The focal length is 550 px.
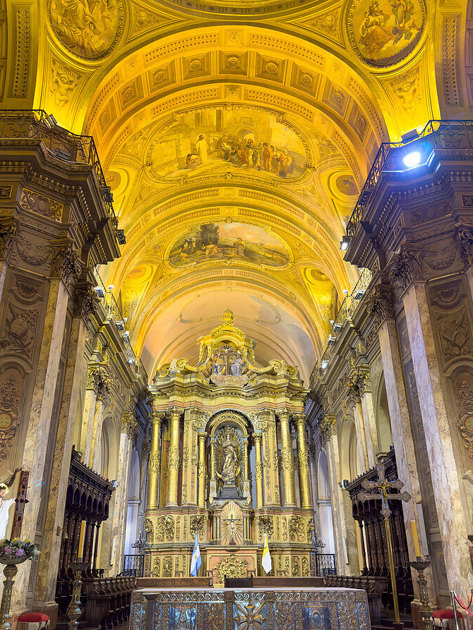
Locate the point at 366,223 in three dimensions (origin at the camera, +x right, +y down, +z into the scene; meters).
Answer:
(3.00, -2.12, 12.77)

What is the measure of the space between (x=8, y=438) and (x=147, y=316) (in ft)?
44.1

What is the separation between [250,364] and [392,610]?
12604 millimetres

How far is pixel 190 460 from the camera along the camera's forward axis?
70.2 feet

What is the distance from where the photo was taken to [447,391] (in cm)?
992

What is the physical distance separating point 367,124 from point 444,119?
230 centimetres

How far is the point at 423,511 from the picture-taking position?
9.92 meters

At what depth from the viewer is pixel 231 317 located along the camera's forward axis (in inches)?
960

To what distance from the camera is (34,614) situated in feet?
27.0

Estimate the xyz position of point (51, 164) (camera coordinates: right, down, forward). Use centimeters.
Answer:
(-370, -302, 1104)

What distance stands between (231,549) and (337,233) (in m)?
11.6

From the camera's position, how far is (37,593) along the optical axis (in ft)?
30.5

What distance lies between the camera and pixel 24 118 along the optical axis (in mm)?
11465

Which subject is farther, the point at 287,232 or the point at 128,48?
the point at 287,232

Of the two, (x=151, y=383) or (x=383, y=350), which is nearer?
(x=383, y=350)

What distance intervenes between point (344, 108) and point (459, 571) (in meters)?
11.5

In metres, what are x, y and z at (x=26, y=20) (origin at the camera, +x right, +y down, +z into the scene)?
(-4.64, -6.52, 12.22)

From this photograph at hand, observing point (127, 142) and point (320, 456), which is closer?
point (127, 142)

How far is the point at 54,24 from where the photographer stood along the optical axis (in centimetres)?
1265

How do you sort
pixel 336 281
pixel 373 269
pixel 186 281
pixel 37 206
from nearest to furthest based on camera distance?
pixel 37 206 → pixel 373 269 → pixel 336 281 → pixel 186 281

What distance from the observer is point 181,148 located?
17470 millimetres

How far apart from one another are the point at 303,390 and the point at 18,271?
590 inches

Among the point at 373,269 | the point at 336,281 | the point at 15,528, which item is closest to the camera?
the point at 15,528
